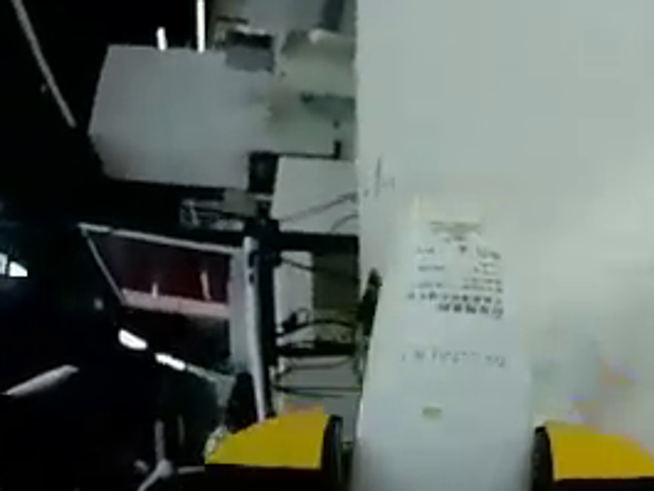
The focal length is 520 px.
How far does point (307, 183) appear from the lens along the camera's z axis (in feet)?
6.712

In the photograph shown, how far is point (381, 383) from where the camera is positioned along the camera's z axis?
10.5 centimetres

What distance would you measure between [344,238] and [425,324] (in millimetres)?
780

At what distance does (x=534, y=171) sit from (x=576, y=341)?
3.41 inches

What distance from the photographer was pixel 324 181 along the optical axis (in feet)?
6.758

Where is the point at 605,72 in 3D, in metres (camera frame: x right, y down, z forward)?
(0.110, -0.068, 0.179)

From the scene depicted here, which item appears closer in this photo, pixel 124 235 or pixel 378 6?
pixel 378 6

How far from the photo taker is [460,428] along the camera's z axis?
95 millimetres

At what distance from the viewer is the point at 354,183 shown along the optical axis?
2.078 metres

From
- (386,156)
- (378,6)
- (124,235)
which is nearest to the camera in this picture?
(386,156)

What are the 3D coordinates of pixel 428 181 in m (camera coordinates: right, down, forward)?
(0.076, -0.048, 0.389)

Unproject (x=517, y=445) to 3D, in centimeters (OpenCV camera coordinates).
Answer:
(3.5, 4.0, 9.1)

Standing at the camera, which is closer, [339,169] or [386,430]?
[386,430]

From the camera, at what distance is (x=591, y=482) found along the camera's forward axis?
75 millimetres

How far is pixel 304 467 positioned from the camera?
8.7 centimetres

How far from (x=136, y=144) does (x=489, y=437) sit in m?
4.712

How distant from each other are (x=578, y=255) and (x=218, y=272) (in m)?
0.619

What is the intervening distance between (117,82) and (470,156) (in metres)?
4.757

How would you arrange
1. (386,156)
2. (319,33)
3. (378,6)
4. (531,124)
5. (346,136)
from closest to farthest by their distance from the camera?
(531,124) < (386,156) < (378,6) < (319,33) < (346,136)

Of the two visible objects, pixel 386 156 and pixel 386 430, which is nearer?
pixel 386 430

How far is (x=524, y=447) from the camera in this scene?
0.298ft

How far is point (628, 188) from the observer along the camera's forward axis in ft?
0.551
